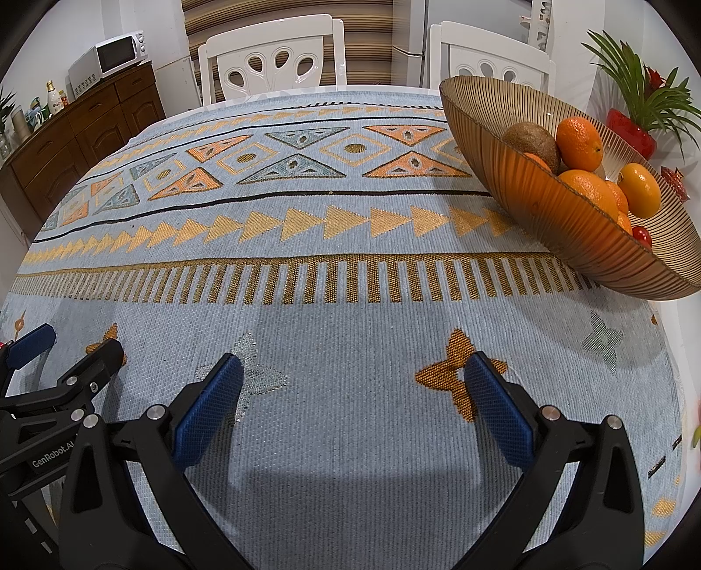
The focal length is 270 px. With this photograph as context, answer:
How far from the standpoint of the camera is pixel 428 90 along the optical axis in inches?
16.04

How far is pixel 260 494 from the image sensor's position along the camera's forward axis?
0.257ft

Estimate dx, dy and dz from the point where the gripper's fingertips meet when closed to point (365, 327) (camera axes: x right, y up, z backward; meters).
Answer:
(0.006, 0.015, 0.006)

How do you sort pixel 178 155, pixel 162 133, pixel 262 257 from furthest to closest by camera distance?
pixel 162 133 → pixel 178 155 → pixel 262 257

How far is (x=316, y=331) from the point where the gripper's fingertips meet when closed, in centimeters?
2.2

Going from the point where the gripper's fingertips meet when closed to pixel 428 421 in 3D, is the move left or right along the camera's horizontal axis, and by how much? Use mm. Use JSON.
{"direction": "right", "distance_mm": 31}

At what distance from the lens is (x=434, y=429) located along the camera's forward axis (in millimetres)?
94

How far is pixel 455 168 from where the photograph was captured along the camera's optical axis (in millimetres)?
200

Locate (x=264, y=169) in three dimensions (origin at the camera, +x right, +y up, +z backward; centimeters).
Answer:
(-7.2, 9.4, -20.6)

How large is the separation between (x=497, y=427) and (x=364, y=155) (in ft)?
0.70

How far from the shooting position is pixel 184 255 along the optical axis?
0.500 feet

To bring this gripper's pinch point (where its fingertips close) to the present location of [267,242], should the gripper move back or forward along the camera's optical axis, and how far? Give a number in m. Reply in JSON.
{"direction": "forward", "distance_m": 0.027}

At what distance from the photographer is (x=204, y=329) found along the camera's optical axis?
0.402 ft

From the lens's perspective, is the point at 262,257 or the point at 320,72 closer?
the point at 262,257

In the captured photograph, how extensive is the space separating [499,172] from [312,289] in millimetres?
112

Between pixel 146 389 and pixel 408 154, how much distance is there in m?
0.25

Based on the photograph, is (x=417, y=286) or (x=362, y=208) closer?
(x=417, y=286)

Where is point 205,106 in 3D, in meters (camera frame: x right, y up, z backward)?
(-0.312, 0.376, -0.431)

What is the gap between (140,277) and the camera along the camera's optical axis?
0.468 feet

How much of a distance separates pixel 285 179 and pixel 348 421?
0.17 metres

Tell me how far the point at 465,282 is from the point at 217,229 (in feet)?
0.52

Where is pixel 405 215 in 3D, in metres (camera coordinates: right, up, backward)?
(0.036, 0.042, -0.168)

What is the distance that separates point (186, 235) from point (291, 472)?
0.16 meters

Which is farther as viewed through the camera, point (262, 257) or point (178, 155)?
point (178, 155)

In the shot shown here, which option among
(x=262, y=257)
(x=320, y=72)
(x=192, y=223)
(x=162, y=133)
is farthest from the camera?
(x=320, y=72)

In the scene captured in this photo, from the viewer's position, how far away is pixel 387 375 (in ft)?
0.36

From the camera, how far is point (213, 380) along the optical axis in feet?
0.27
